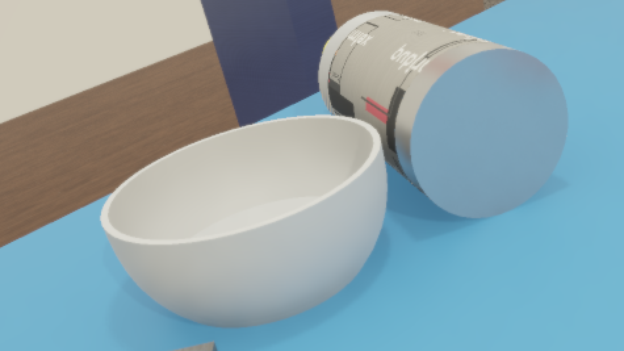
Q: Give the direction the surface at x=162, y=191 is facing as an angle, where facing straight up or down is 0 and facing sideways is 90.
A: ~84 degrees
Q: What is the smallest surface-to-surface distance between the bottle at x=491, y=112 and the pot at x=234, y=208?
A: ~0.5 cm
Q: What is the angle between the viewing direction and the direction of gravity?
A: ~68 degrees
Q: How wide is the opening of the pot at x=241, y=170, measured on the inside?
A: ~9.8 cm
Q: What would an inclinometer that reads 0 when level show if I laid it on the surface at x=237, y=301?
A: ~69 degrees
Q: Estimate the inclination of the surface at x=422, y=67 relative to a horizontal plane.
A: ~29 degrees
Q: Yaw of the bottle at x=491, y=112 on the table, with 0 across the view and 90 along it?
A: ~75 degrees
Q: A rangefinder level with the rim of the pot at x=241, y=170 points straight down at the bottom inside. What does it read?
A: ~3.3 cm
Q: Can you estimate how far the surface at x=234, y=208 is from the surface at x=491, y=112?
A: ~11.9 cm
